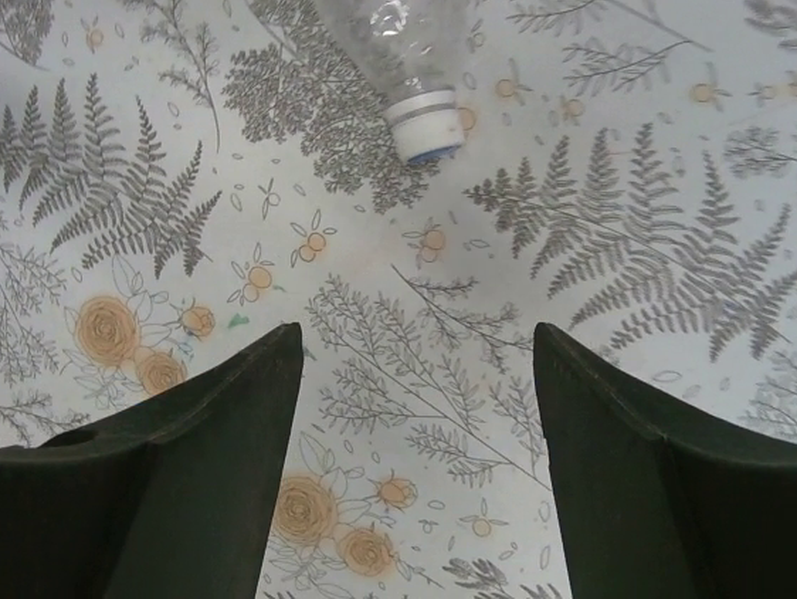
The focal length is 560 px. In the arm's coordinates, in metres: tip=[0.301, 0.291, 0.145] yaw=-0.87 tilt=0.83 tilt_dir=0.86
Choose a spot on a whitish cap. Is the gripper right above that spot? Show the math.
Whitish cap: pixel (426, 124)
Going straight down, the gripper lands at: (463, 289)
Error right in the image ≈ -0.012 m
Error up in the image ≈ 0.071 m
Image right, in the arm's axes = (cos(yaw), sin(yaw)) = (cos(-0.87), sin(-0.87)) = (0.645, -0.764)
Image up, in the arm's axes = (-sin(yaw), cos(yaw)) = (0.764, 0.645)
Move = error right * image right + error up * image up = -0.012 * (0.645, -0.764) + 0.071 * (0.764, 0.645) = (0.047, 0.055) m
New position = tip + move = (0.301, 0.291) + (0.047, 0.055) = (0.348, 0.346) m
Length of the move = sqrt(0.047^2 + 0.055^2) = 0.072 m
Lined up (within 0.02 m)? 0.072 >= 0.02, so no
